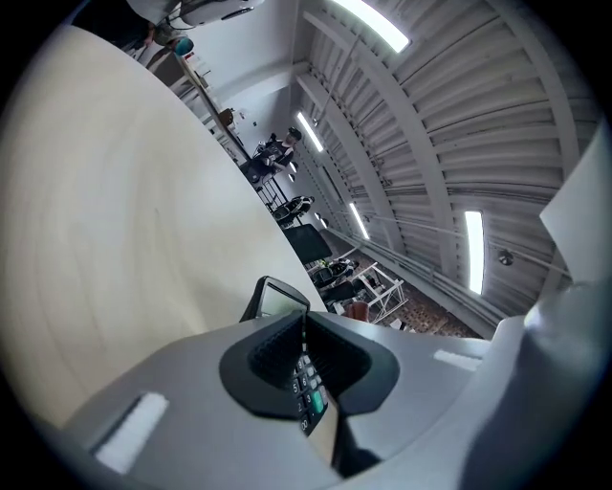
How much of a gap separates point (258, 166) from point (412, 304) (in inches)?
147.03

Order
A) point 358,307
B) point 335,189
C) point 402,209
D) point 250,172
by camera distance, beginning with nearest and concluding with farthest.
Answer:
point 358,307 → point 250,172 → point 402,209 → point 335,189

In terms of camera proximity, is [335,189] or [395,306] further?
[335,189]

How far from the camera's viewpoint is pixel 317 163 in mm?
4253

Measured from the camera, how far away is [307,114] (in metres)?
3.629

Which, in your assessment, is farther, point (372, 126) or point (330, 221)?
point (330, 221)

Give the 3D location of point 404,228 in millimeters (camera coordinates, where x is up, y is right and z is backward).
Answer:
(319, 2405, -3036)

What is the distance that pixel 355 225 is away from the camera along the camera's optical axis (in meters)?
4.503

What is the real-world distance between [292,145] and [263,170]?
0.596m

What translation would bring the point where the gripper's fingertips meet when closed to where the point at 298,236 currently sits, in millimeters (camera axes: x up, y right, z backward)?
(99, -64, -1272)

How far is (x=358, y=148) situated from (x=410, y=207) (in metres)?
1.685

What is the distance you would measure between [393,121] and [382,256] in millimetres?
3455

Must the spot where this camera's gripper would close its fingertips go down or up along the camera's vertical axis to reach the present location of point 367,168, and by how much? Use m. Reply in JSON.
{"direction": "up", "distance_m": 1.677}

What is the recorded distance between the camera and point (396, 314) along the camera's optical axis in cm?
237.9

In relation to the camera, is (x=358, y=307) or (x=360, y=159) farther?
(x=360, y=159)

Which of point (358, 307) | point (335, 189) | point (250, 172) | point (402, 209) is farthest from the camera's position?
point (335, 189)

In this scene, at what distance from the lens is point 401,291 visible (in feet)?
7.965

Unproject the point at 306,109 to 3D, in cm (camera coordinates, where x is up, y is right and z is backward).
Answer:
(403.8, 5.8, -348.2)

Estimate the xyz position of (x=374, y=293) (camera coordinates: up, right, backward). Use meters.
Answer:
(-0.991, 1.331, -2.504)

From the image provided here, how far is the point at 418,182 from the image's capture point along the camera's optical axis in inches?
79.11

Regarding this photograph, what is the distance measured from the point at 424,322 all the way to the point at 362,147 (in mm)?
3687

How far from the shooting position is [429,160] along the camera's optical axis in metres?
1.463

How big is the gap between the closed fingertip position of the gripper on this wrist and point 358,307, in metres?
0.106

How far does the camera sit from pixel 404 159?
1.986 meters

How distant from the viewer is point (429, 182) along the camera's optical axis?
1.597 m

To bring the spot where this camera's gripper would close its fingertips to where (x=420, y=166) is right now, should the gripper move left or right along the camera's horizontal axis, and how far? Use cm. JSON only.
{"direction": "right", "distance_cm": 161.8}

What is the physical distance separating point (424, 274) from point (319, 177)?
3975 millimetres
